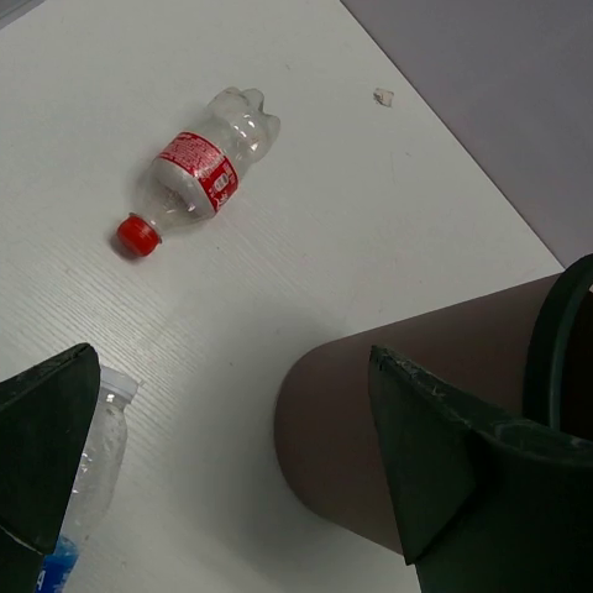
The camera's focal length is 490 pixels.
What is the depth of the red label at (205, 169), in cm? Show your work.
True size ≈ 5.9 cm
Endpoints: (174, 140), (231, 194)
Size in the image = sqrt((231 - 174)^2 + (194 - 140)^2) = 79 px
Depth = focal length * true size / size in the image = 490 * 5.9 / 79 = 36.6 cm
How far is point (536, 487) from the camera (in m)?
0.062
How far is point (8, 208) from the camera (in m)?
0.343
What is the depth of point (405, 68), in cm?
55.5
